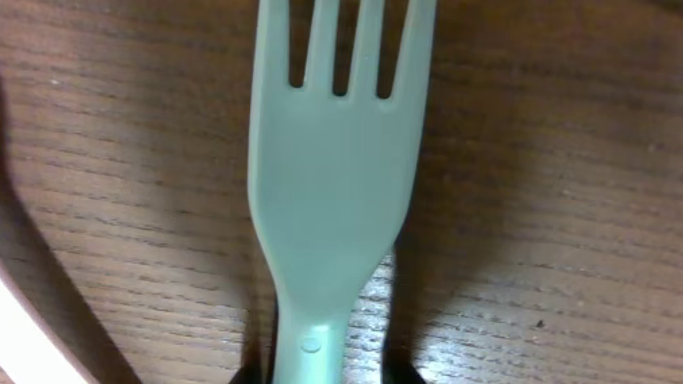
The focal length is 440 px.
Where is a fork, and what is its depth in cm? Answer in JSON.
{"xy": [334, 144], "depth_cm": 6.5}
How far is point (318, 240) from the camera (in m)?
0.07
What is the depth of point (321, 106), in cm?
6.3
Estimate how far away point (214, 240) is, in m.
0.08
